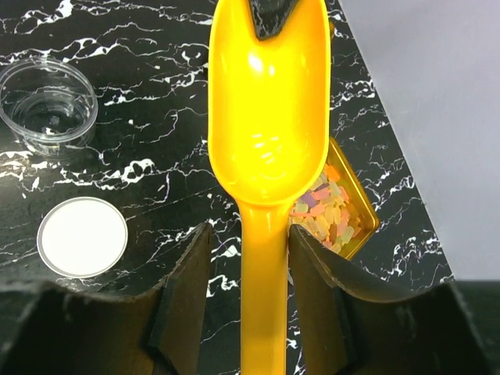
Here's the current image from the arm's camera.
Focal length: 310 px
the scoop at (269, 83) depth estimate	16 cm
lateral gap to the scoop at (269, 83)	Right 1 cm
